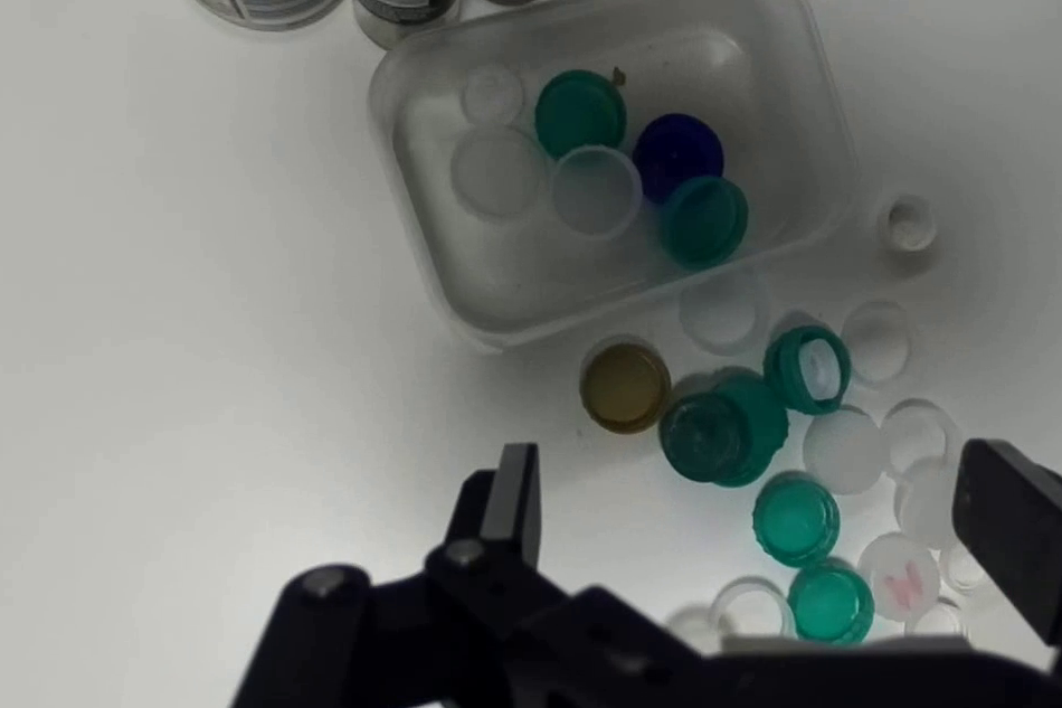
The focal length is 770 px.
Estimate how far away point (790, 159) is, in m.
0.362
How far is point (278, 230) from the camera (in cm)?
31.5
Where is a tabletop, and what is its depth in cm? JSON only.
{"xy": [177, 427], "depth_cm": 30.7}
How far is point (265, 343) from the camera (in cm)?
31.3
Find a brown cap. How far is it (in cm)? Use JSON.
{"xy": [626, 387], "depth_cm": 34.1}
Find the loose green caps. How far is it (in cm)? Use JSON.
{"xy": [796, 520], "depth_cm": 35.4}
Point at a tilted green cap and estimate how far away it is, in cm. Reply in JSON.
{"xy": [818, 367], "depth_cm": 34.5}
